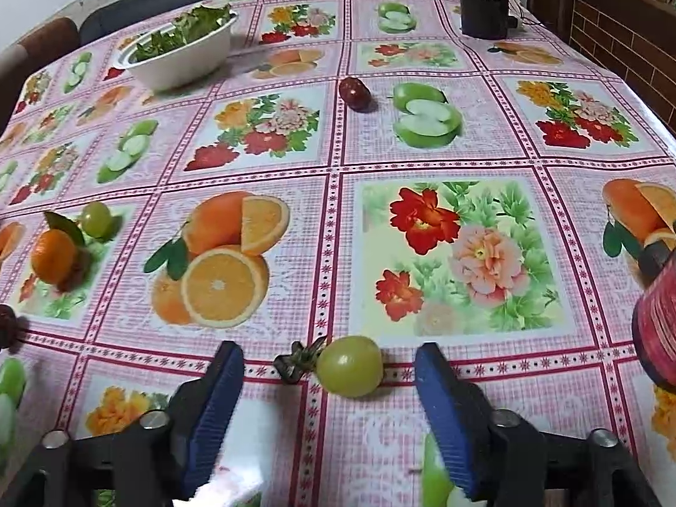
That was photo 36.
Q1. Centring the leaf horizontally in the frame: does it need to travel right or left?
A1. Right.

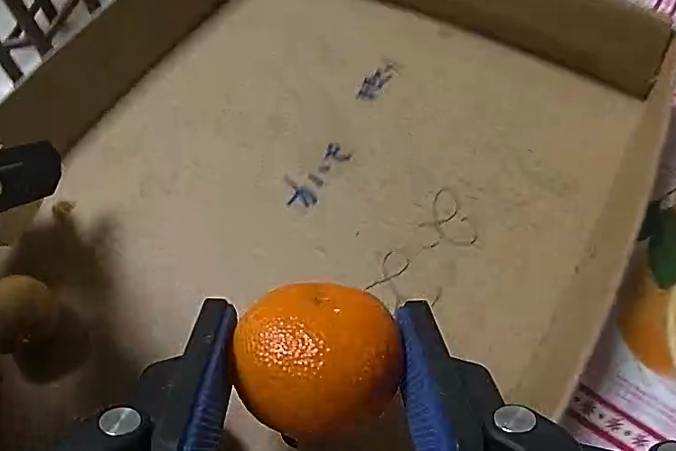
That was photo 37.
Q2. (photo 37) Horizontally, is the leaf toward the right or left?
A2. Right.

